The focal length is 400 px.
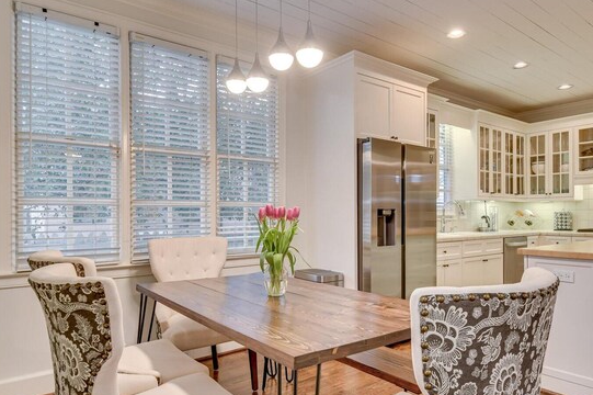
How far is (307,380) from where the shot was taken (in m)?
2.79

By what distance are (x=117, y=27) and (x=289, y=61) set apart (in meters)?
1.58

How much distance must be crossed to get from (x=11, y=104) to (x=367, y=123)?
2669 millimetres

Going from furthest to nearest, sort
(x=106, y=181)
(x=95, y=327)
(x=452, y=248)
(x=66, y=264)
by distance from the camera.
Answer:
(x=452, y=248)
(x=106, y=181)
(x=66, y=264)
(x=95, y=327)

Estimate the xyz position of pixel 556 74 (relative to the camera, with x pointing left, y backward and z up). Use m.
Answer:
(-3.06, -4.62, 1.45)

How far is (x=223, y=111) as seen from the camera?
3518mm

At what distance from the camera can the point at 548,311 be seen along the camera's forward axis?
3.26 feet

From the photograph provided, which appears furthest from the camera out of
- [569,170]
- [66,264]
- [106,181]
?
[569,170]

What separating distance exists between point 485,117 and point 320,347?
5038 millimetres

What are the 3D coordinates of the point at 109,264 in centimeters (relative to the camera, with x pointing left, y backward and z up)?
(135, -294, -49)

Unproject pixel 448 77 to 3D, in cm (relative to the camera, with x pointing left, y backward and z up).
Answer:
(-184, -478, 144)

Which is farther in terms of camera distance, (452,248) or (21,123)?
(452,248)

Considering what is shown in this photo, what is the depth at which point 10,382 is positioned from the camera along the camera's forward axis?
255 cm

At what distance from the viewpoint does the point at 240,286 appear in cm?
230

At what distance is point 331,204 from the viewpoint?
149 inches

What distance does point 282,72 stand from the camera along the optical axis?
153 inches

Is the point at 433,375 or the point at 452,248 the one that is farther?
the point at 452,248

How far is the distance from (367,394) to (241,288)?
3.73 ft

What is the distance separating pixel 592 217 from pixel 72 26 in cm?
655

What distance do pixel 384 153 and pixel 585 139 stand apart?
372 centimetres

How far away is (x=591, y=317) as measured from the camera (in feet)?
7.76

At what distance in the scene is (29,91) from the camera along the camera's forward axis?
2688 mm
